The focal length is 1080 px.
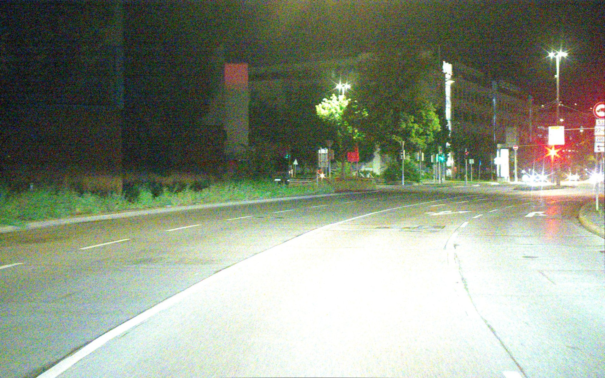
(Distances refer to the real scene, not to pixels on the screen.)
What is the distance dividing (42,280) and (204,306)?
11.0 ft

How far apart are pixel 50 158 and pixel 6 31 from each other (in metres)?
14.6

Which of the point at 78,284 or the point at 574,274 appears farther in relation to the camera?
the point at 574,274

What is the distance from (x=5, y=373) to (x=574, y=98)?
1299 inches

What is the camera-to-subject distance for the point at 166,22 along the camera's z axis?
56.9 meters

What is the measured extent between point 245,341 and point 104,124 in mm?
40184

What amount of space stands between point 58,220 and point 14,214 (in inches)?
66.6

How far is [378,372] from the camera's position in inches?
325

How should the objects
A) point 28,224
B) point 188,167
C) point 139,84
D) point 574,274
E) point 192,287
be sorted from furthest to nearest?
point 188,167 → point 139,84 → point 28,224 → point 574,274 → point 192,287

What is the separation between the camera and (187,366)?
8420mm

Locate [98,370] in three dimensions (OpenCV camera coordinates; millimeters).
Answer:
(-1534, 1401, 8194)

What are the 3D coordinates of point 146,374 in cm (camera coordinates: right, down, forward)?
(-115, 141, 807)

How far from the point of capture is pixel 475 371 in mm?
8306

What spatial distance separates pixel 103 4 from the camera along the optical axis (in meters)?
37.5

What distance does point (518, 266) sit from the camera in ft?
58.0

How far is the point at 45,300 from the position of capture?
1226cm

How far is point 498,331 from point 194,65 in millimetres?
48387

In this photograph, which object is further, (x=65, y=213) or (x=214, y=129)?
(x=214, y=129)

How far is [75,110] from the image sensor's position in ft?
157

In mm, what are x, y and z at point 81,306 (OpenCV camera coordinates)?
(-2391, 1315, 11801)

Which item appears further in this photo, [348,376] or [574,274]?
[574,274]

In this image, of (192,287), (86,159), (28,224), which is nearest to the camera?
(192,287)

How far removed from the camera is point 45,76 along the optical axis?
123 feet
